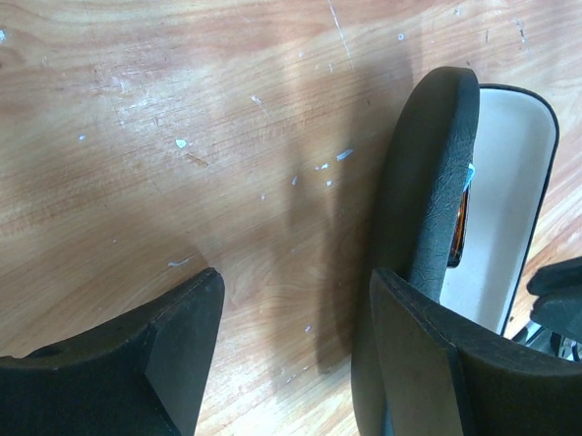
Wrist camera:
Of the spot at (535,175) and the spot at (8,13), nearest the camera position is the spot at (8,13).
Of the spot at (166,303) and the spot at (260,270), nearest the camera position is the spot at (166,303).
The depth of the spot at (201,343) is 12.8 centimetres.
